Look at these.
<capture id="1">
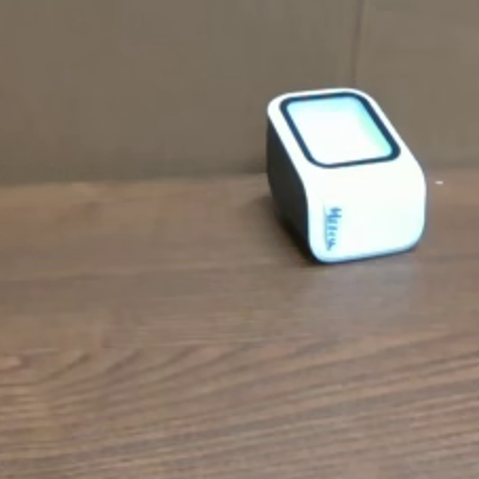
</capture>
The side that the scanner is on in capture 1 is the right.
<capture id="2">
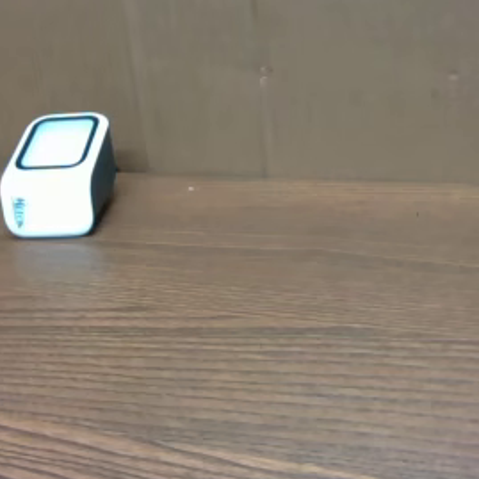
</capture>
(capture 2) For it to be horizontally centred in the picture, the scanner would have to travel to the right.
